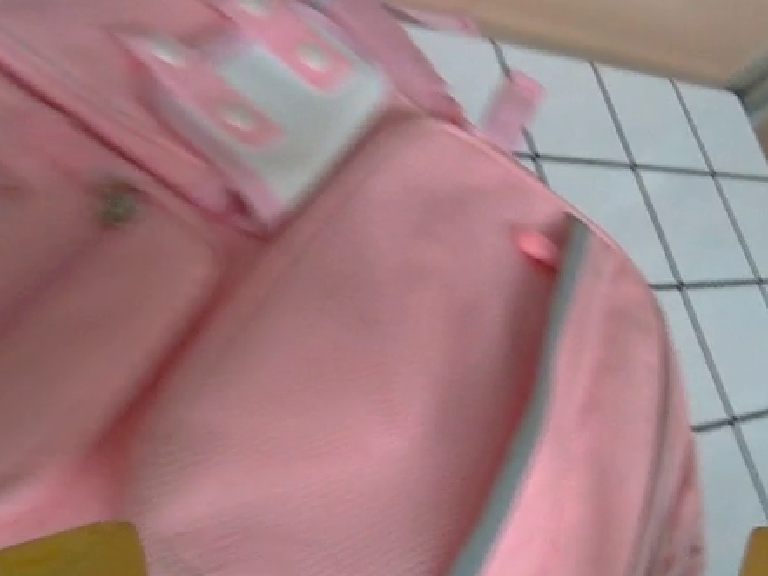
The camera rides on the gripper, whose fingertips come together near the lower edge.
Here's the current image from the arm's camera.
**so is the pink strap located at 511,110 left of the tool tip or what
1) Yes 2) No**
2

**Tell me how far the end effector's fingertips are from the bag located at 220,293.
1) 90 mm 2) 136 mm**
2

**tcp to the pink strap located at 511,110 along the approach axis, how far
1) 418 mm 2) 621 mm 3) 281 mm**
1

